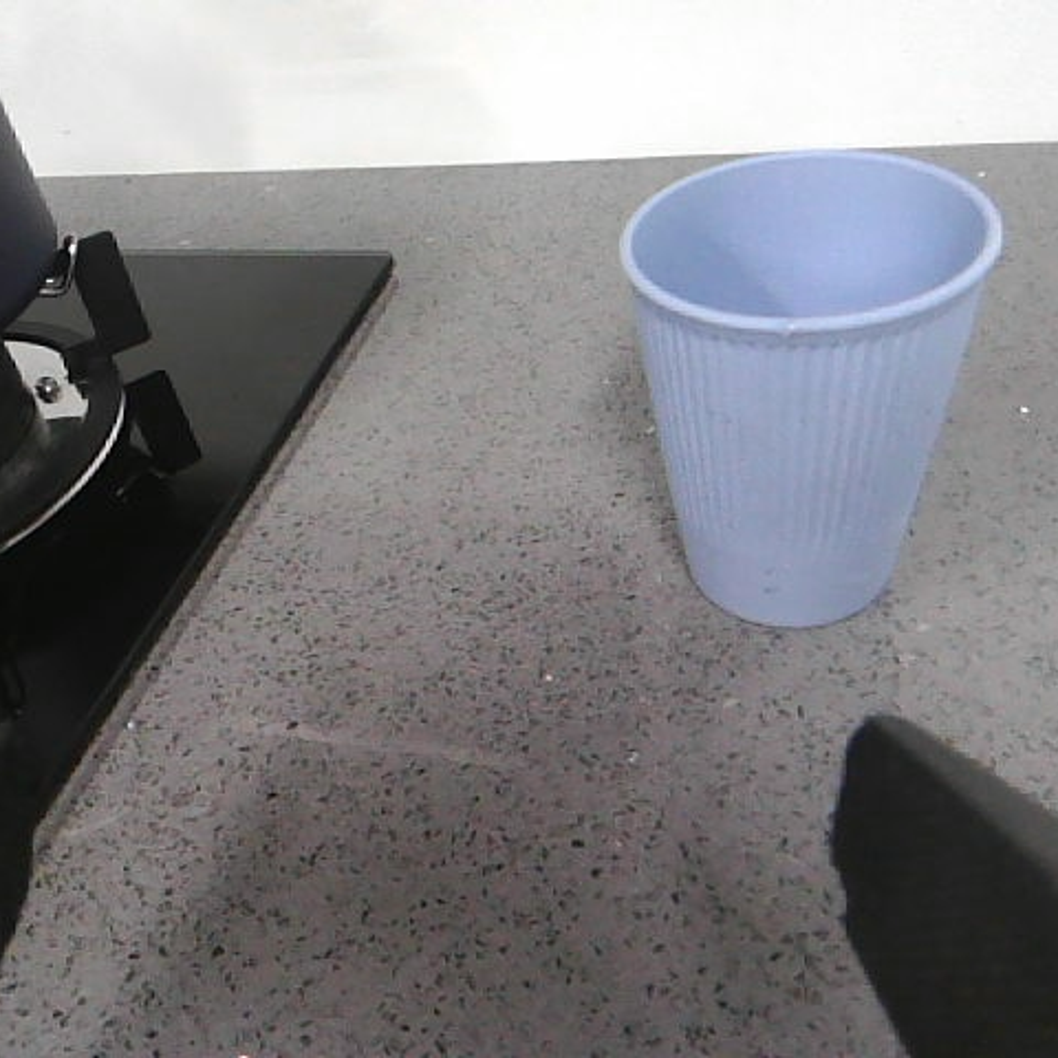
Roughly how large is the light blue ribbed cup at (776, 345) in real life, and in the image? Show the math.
Physical span ≈ 12.0 cm
Edges: (697, 584), (841, 153)
Span in pixels = √((841 - 697)² + (584 - 153)²) = 454 px
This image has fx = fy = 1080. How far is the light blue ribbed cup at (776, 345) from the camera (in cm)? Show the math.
Distance = focal length · physical span / span in pixels = 1080 · 12.0 / 454 = 28.5 cm
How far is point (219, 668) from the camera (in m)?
0.328
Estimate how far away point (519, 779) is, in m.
0.279
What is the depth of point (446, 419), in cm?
40.7
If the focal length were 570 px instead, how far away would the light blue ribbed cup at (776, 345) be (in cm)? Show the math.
Distance = focal length · physical span / span in pixels = 570 · 12.0 / 454 = 15.1 cm
